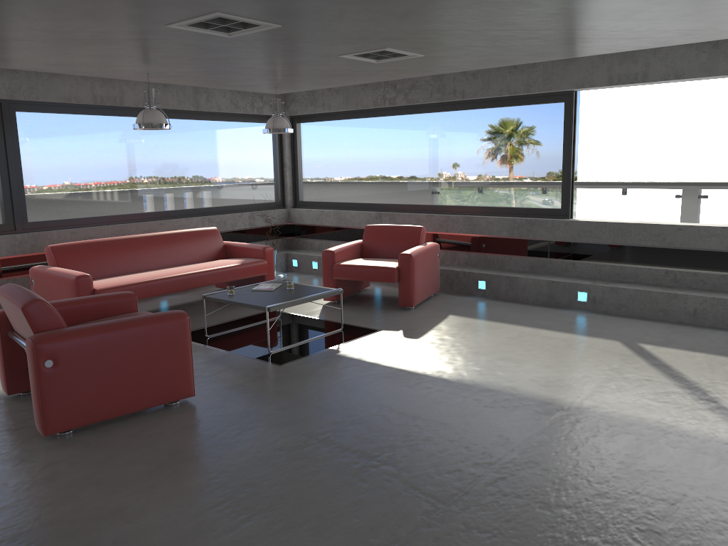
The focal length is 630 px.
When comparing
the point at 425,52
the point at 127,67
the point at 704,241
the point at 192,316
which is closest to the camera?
the point at 425,52

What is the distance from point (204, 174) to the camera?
364 inches

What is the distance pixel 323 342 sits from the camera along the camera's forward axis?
238 inches

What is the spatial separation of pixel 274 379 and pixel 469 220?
420 centimetres

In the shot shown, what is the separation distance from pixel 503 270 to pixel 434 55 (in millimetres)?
3160

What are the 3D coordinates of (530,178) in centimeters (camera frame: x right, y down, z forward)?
(208, -118, 788)

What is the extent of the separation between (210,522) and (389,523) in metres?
0.85

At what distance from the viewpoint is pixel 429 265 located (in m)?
7.62

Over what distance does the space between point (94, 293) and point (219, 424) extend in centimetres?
281

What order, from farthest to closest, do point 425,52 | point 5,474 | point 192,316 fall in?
point 192,316 > point 425,52 > point 5,474

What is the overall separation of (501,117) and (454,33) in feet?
11.0

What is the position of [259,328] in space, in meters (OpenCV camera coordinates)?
(-1.09, 0.58, 6.59)

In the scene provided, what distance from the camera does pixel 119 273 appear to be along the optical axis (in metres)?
7.21

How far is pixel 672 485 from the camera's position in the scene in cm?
326

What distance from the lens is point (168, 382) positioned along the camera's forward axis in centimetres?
441

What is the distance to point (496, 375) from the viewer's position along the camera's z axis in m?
5.01

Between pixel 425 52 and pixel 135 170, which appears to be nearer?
pixel 425 52

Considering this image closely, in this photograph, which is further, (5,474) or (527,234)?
(527,234)

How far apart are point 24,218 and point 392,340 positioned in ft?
15.0

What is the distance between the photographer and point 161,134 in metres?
8.63

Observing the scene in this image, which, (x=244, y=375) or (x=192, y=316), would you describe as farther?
(x=192, y=316)

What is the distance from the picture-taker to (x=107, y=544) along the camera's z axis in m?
2.86

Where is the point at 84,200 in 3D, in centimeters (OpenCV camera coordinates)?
(-349, -91, 789)
